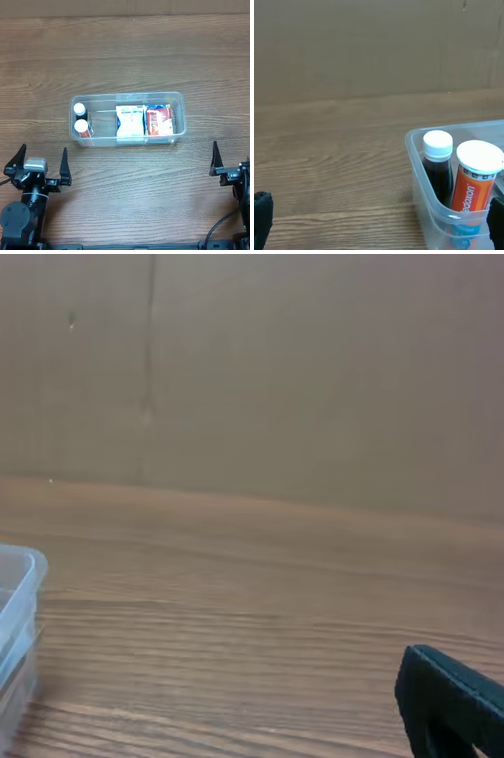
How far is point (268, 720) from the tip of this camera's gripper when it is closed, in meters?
0.245

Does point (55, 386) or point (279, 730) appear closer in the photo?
point (279, 730)

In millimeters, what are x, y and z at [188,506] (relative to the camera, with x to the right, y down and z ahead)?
(-85, 1, 594)

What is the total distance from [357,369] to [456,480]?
20.5cm

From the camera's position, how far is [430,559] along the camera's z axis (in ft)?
1.806

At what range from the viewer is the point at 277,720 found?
313mm

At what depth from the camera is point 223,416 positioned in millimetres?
605

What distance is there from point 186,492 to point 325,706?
37.2 cm

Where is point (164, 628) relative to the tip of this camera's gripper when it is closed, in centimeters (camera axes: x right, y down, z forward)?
(-5.8, 6.9, 28.3)

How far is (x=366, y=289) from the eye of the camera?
21.92 inches

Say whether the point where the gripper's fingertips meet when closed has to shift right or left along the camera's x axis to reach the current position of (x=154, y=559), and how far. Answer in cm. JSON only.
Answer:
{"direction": "left", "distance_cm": 8.6}

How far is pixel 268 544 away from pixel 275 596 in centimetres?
9.9

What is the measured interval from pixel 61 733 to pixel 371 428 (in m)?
0.507

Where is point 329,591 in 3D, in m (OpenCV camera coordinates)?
(0.073, 0.084, 0.462)

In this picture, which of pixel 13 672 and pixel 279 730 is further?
pixel 279 730

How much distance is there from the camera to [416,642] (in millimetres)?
413

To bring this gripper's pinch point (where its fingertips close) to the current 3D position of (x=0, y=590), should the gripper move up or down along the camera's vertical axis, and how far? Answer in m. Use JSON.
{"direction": "down", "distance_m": 0.022}

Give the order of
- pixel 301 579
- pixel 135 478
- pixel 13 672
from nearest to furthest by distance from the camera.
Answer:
pixel 13 672 → pixel 301 579 → pixel 135 478

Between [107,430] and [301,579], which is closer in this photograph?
[301,579]

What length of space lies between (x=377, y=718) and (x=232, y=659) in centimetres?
10.7

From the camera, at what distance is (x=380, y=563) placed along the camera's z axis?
0.528 meters

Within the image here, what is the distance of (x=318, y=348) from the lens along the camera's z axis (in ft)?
1.898

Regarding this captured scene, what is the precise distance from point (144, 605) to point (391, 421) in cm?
40.2

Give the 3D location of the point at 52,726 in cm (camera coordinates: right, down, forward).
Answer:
(-12.8, 14.3, 27.5)

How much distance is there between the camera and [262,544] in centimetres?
53.1

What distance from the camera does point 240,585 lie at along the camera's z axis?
451mm

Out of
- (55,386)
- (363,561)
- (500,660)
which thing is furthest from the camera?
(55,386)
